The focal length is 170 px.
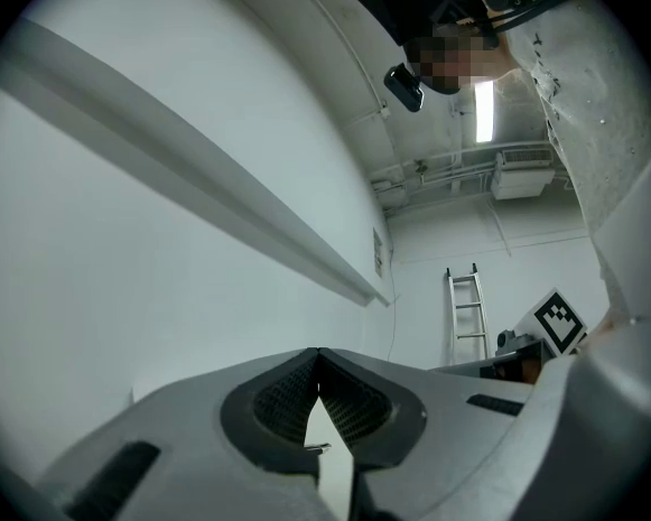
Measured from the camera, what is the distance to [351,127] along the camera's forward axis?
1.82m

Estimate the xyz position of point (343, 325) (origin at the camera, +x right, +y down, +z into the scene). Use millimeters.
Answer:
(154, 546, 1360)

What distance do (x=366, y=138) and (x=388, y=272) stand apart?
193.7 centimetres

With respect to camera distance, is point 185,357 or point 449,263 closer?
point 185,357

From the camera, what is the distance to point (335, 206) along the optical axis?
1150 mm

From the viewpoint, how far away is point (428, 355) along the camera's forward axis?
1915 mm

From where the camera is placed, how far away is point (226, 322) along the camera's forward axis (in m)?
0.54

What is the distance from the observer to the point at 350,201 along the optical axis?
1.46 meters

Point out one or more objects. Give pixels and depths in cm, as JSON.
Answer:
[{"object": "ladder", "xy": [467, 314], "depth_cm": 190.3}]

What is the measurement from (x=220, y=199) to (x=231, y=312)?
0.44 meters

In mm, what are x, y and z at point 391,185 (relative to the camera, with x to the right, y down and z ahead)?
(1121, -1271, 2653)

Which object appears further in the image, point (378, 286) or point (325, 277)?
point (378, 286)

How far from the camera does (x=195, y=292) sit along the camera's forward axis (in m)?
0.46

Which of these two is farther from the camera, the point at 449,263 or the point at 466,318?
the point at 449,263

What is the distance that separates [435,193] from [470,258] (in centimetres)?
141.7

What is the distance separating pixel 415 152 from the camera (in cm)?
213.3

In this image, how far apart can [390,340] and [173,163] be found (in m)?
2.74

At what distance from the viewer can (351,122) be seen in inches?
69.06
